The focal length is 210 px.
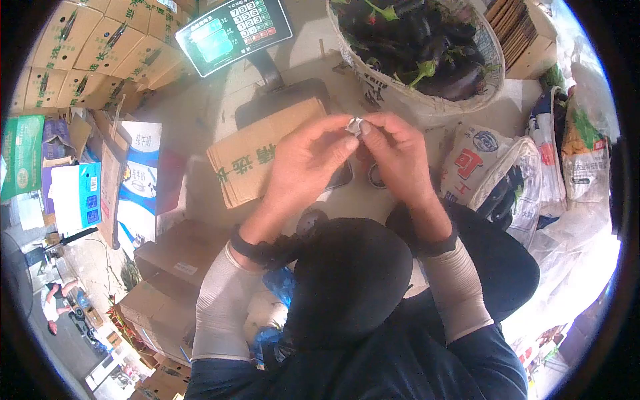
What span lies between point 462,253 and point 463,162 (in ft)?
1.29

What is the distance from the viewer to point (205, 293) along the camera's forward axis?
0.26 metres

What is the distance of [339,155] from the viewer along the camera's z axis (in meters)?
0.22

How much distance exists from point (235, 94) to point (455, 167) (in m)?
0.80

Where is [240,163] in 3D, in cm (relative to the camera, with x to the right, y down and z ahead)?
(-15.0, -5.3, 40.9)

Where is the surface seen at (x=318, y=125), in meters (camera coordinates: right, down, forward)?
(0.006, -0.071, 0.221)

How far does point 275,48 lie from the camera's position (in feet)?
2.06

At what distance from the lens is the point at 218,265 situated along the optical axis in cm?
26.4

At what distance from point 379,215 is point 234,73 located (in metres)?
0.76

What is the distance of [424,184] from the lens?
21.6 cm

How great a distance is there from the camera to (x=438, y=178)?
631 millimetres

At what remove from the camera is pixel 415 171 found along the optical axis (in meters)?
0.21

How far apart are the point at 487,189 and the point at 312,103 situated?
1.773 ft

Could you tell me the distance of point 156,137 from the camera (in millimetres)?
449

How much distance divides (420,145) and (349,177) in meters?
0.39

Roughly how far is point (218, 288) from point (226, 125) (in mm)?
611

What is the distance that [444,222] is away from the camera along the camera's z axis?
0.23 m

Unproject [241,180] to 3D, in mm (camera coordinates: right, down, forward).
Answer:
(-150, -17, 414)
